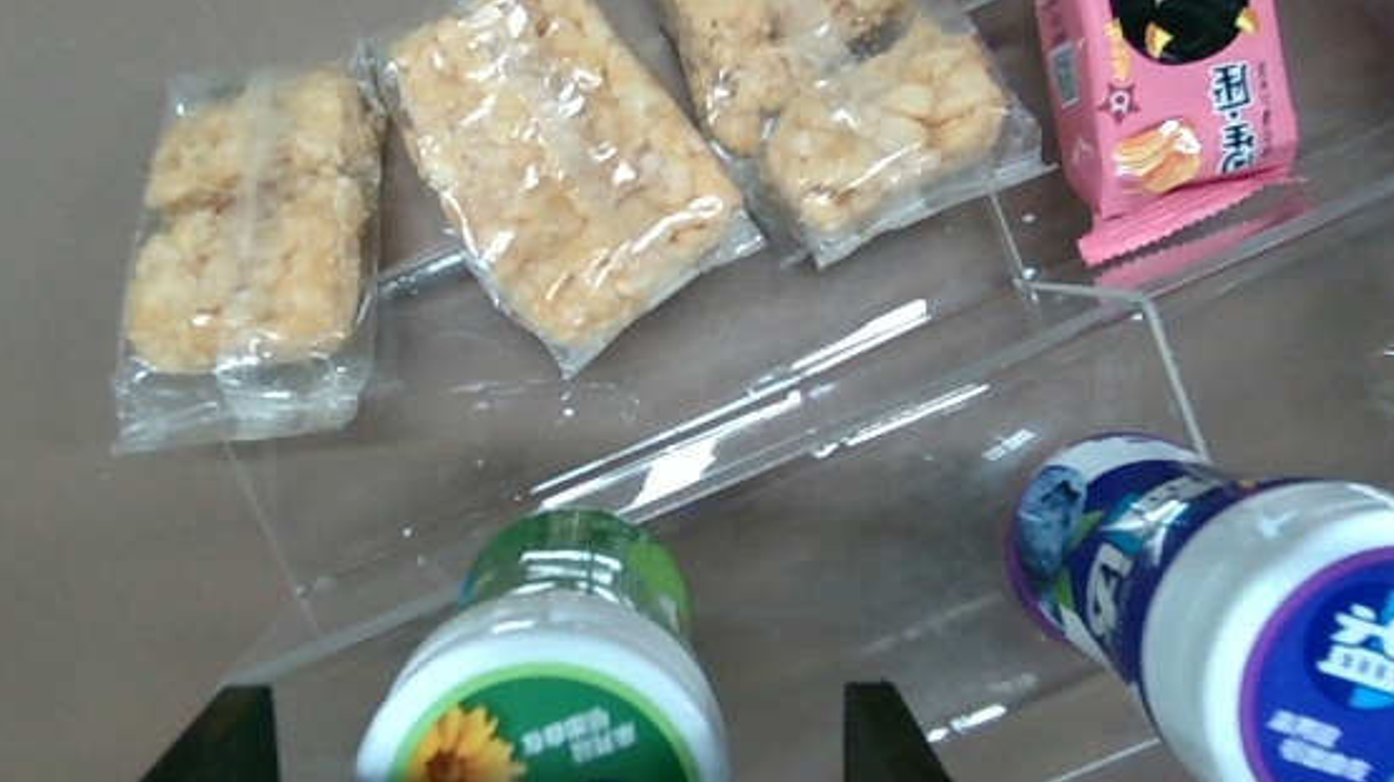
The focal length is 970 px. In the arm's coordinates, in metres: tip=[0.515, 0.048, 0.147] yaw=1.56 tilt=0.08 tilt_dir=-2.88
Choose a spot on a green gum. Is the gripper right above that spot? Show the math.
Green gum: at (554, 780)
Going straight down, the gripper lands at: (569, 693)
Gap right in the image ≈ -0.001 m
Gap up in the image ≈ -0.004 m
Image right, in the arm's axes = (cos(yaw), sin(yaw)) = (cos(1.56), sin(1.56)) = (0.011, 1.000)
Image up, in the arm's axes = (-sin(yaw), cos(yaw)) = (-1.000, 0.011)
Move = gap right · image right + gap up · image up = -0.001 · (0.011, 1.000) + (-0.004) · (-1.000, 0.011) = (0.004, -0.001) m
New position = tip + move = (0.515, 0.048) + (0.004, -0.001) = (0.519, 0.047) m
Distance to move = √(0.004² + (-0.001)²) = 0.004 m
Lined up (within 0.02 m)? 0.004 < 0.02, so yes
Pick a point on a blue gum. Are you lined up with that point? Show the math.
Blue gum: at (1251, 649)
Going straight down, the gripper lands at: (569, 693)
Gap right in the image ≈ 0.098 m
Gap up in the image ≈ 0.011 m
Image right, in the arm's axes = (cos(yaw), sin(yaw)) = (cos(1.56), sin(1.56)) = (0.011, 1.000)
Image up, in the arm's axes = (-sin(yaw), cos(yaw)) = (-1.000, 0.011)
Move = gap right · image right + gap up · image up = 0.098 · (0.011, 1.000) + 0.011 · (-1.000, 0.011) = (-0.010, 0.098) m
New position = tip + move = (0.515, 0.048) + (-0.010, 0.098) = (0.505, 0.146) m
Distance to move = √((-0.010)² + 0.098²) = 0.099 m
Lined up (within 0.02 m)? 0.099 ≥ 0.02, so no
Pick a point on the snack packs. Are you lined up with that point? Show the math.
Snack packs: at (547, 147)
Going straight down, the gripper lands at: (569, 693)
Gap right in the image ≈ -0.014 m
Gap up in the image ≈ 0.107 m
Image right, in the arm's axes = (cos(yaw), sin(yaw)) = (cos(1.56), sin(1.56)) = (0.011, 1.000)
Image up, in the arm's axes = (-sin(yaw), cos(yaw)) = (-1.000, 0.011)
Move = gap right · image right + gap up · image up = -0.014 · (0.011, 1.000) + 0.107 · (-1.000, 0.011) = (-0.107, -0.013) m
New position = tip + move = (0.515, 0.048) + (-0.107, -0.013) = (0.408, 0.035) m
Distance to move = √((-0.107)² + (-0.013)²) = 0.108 m
Lined up (within 0.02 m)? 0.108 ≥ 0.02, so no
